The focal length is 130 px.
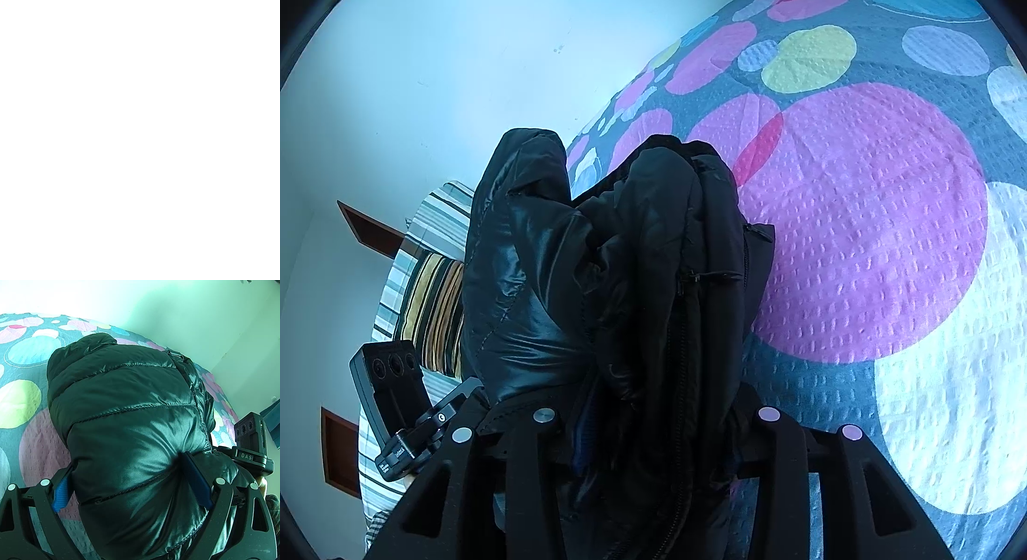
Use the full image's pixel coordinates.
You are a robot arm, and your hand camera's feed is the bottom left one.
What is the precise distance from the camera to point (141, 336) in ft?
1.930

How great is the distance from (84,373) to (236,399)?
1062 mm

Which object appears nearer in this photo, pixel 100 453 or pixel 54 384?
pixel 100 453

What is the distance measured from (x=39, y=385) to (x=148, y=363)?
188 mm

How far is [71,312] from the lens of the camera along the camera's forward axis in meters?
0.391

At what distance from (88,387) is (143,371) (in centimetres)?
4.8

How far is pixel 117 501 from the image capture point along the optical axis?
0.074 meters

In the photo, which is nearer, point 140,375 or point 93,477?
point 93,477

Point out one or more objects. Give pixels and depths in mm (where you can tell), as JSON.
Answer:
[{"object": "bed", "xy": [4, 400]}, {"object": "puffy jacket", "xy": [129, 413], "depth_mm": 93}]

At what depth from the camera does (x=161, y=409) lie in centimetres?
10.4

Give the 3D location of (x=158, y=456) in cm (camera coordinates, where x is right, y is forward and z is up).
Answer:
(1.4, 9.4, -2.7)

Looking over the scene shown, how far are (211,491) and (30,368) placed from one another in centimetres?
31.6

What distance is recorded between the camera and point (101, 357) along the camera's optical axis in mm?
108

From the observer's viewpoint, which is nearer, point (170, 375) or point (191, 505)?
point (191, 505)

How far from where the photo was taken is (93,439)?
8.4cm

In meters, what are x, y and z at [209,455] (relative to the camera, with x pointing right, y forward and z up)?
(0.072, 0.120, -0.036)

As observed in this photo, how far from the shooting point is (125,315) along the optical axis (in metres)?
0.490

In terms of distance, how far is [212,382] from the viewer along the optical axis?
0.811 metres
